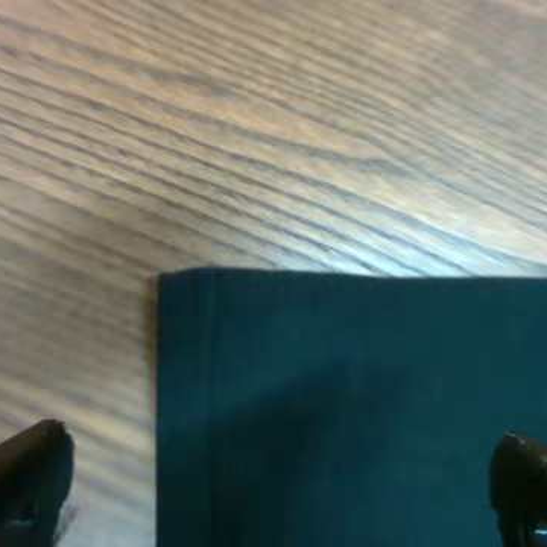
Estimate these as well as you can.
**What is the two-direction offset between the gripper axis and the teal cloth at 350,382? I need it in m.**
right by 0.023 m / down by 0.036 m

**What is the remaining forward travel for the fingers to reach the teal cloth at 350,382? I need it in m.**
0.066 m

